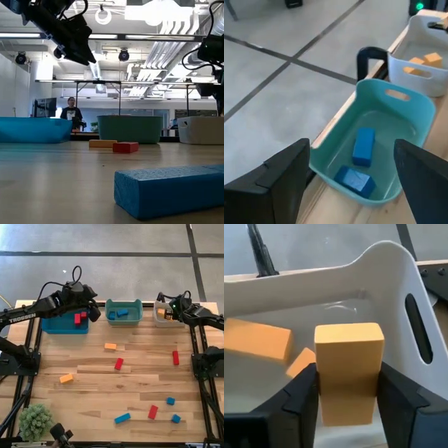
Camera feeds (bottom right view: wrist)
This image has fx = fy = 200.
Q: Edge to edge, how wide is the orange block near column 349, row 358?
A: 2.7 cm
